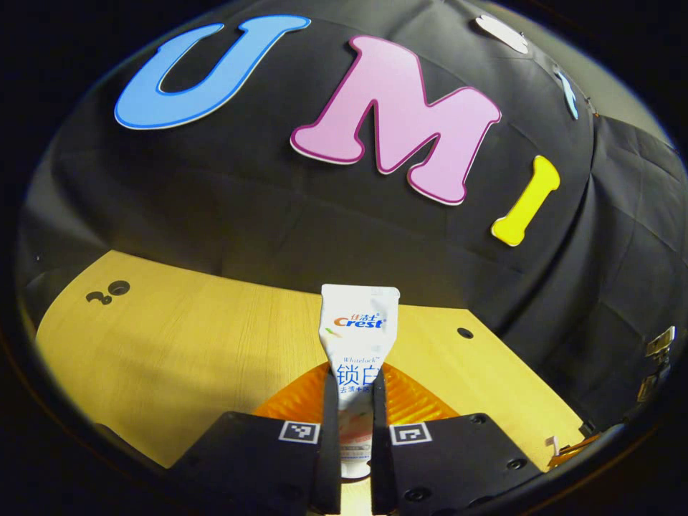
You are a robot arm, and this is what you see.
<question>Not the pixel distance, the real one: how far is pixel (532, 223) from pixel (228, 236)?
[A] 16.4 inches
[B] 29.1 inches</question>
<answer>B</answer>
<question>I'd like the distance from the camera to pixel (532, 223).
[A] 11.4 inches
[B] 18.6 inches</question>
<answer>B</answer>
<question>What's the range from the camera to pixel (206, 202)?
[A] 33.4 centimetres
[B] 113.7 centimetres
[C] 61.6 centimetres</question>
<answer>A</answer>
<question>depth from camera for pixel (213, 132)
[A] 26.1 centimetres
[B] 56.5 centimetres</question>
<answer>A</answer>
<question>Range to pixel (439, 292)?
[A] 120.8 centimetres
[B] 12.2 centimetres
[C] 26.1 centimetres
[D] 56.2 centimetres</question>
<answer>D</answer>
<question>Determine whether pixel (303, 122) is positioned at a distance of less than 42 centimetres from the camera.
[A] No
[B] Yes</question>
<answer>B</answer>
